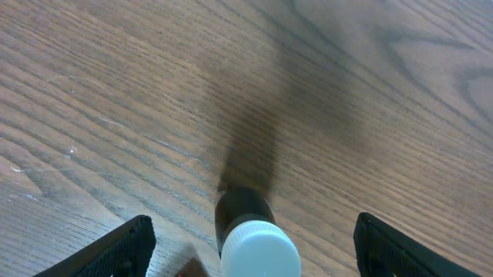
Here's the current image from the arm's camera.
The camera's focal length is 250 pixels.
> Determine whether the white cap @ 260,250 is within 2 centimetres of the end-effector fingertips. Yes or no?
yes
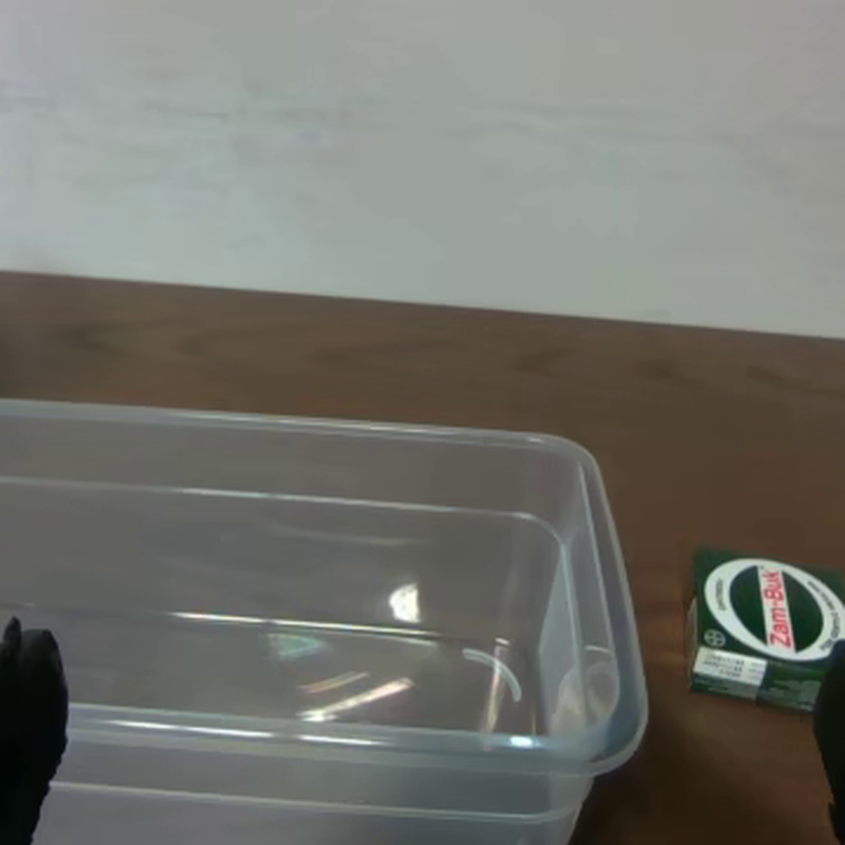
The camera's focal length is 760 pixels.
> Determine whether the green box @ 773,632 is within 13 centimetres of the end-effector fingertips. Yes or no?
no
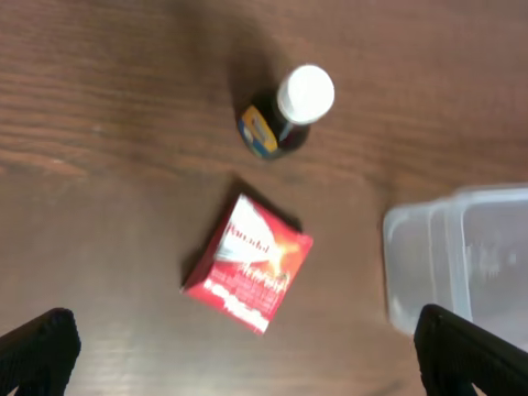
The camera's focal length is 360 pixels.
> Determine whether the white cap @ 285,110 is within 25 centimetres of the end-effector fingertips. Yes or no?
yes
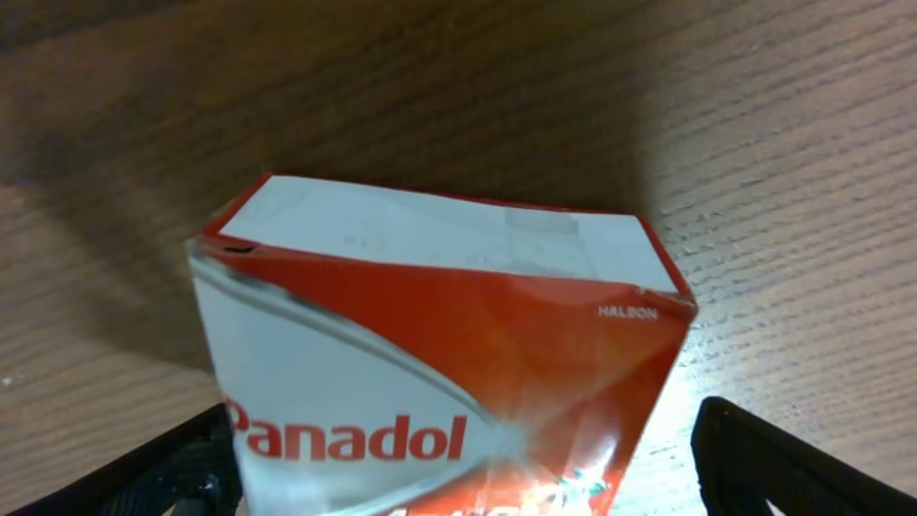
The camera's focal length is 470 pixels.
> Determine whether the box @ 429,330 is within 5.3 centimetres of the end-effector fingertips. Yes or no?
yes
